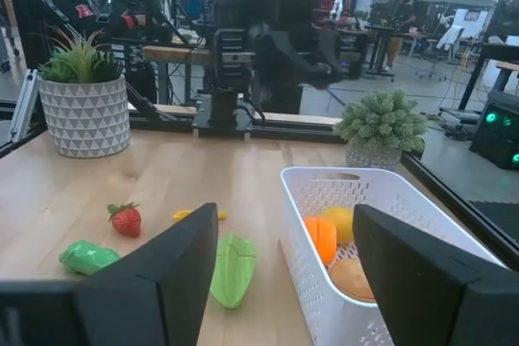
Would an arrow drawn from the gripper pointing toward the lemon at (338, 215) aim to the left or right?
right

Which way, right or left in the image, would the light-green plastic wedge at (235, 260) be shoved if the red toy strawberry at (124, 219) were pushed straight into it?
right

To slip past the lemon at (338, 215) without contact, should the gripper travel along the left or right part of the frame?
left

Viewing this photo upside down, on which side of the red toy strawberry at (124, 219) does the light-green plastic wedge at (235, 260) appear: right or left?
left

